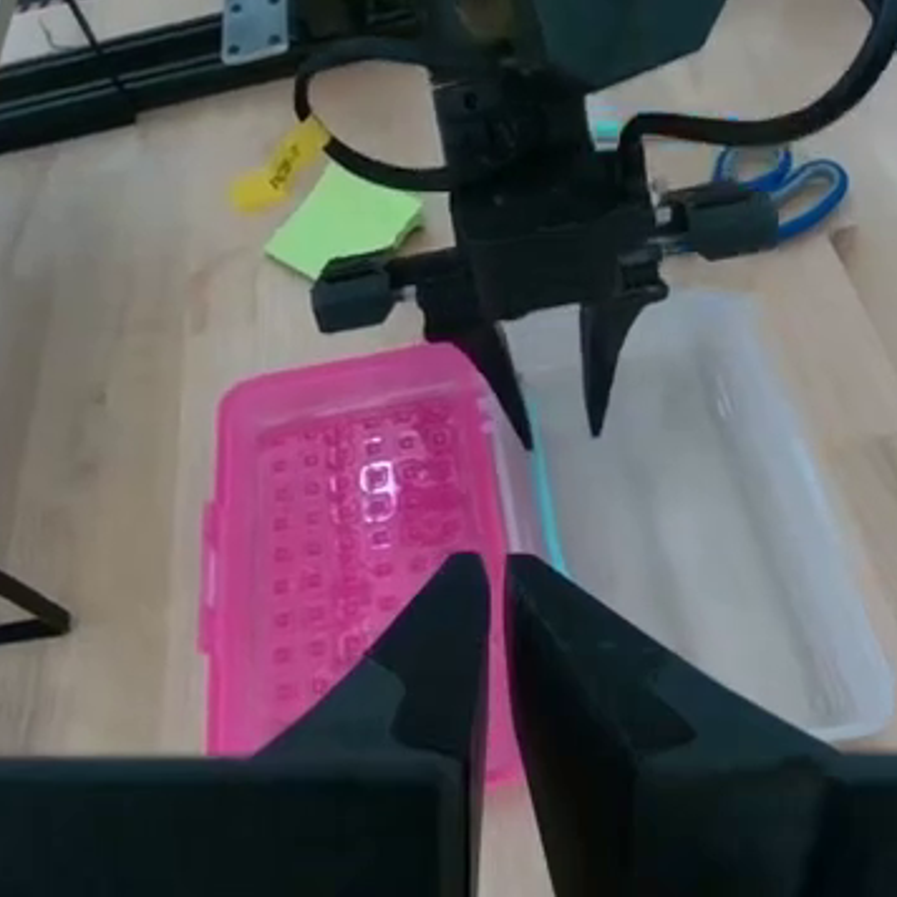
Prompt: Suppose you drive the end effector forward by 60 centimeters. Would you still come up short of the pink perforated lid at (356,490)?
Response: No

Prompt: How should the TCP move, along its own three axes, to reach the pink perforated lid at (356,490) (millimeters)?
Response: 45 millimeters to the left, 105 millimeters down and 286 millimeters forward

